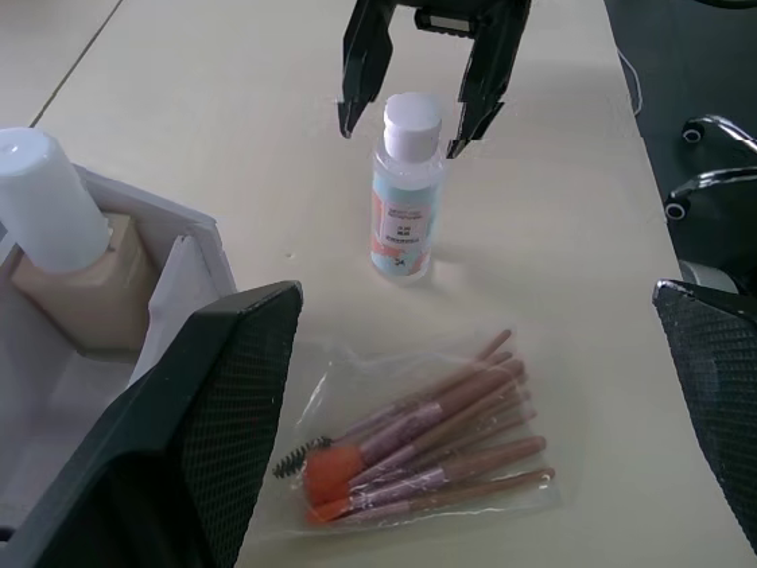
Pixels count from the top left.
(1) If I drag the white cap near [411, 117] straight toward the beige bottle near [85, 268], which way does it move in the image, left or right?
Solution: left
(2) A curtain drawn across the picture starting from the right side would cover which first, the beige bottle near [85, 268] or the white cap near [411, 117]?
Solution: the white cap
